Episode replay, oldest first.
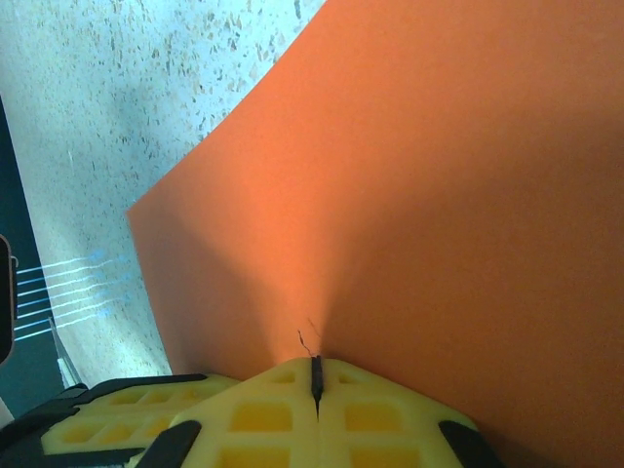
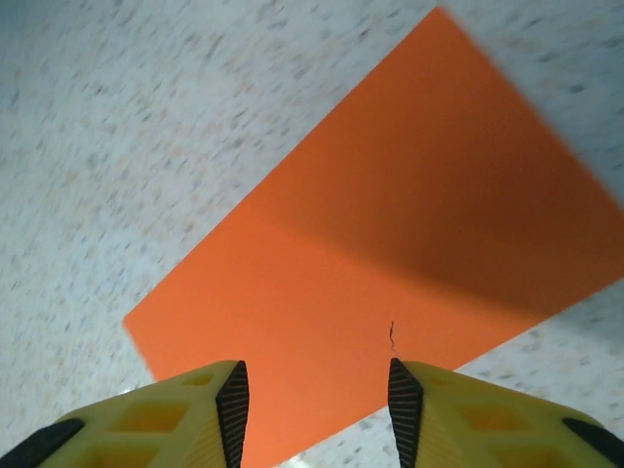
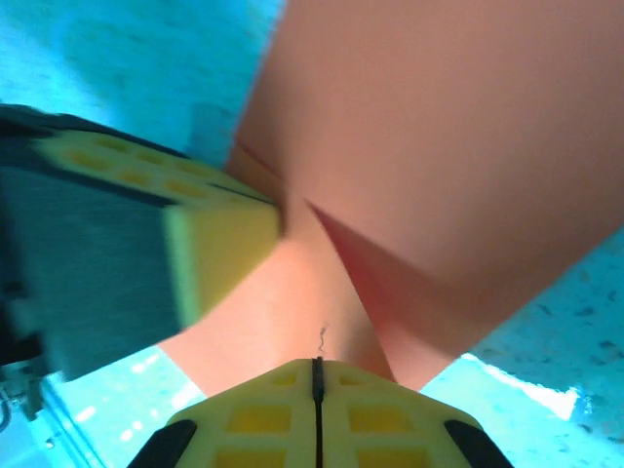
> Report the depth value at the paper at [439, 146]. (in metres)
0.088 m.
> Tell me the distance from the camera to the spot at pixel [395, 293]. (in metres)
0.105 m.
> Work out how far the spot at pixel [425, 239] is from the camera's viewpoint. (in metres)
0.096 m.
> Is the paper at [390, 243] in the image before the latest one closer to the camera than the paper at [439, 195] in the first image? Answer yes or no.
No.
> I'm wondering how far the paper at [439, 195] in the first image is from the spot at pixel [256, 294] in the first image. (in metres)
0.066 m.
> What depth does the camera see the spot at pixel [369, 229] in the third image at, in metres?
0.105 m.
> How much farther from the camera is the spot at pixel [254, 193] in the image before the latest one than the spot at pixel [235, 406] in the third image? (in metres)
0.081 m.
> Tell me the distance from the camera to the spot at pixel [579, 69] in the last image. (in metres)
0.070 m.
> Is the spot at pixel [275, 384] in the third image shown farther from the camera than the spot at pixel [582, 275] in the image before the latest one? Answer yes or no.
No.
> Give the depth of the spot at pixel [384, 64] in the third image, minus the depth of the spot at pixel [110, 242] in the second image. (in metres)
-0.094 m.
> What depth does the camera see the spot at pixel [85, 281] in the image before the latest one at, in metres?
0.196 m.
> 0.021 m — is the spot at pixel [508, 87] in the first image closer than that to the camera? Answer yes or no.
No.
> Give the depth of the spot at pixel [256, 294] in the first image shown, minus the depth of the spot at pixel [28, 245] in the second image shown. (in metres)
-0.100 m.
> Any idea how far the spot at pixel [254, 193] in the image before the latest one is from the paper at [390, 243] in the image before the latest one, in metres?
0.056 m.
